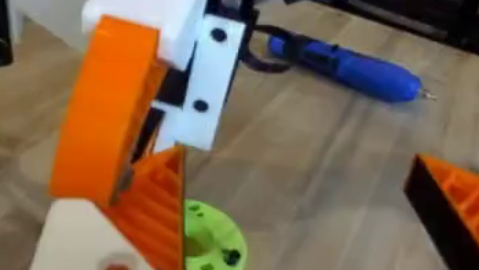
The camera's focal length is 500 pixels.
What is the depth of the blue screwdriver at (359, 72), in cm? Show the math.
Physical size ≈ 24.0 cm
Edge pixels: (269, 42), (435, 97)
Apparent size = sqrt((435 - 269)^2 + (97 - 42)^2) = 175 px
Distance from the camera = focal length * physical size / apparent size = 500 * 24.0 / 175 = 68.6 cm
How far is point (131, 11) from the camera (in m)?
0.15
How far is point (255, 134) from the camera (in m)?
0.55
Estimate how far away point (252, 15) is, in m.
0.22
